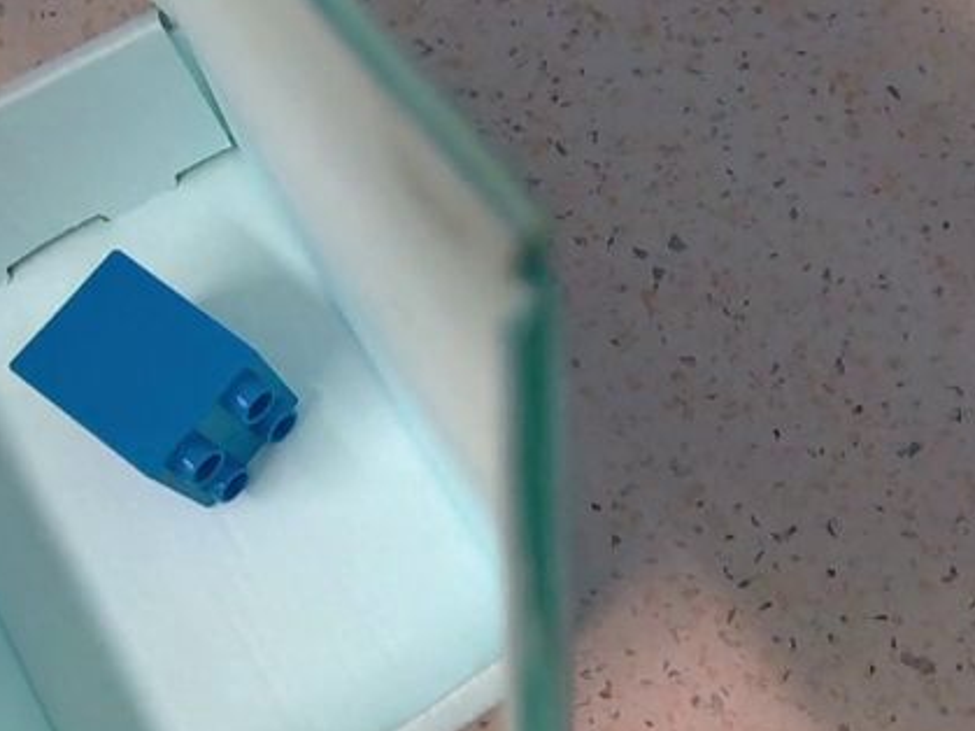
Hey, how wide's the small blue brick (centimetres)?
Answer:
3.1
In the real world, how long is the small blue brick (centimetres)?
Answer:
4.8
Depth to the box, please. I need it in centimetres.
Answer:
19.5
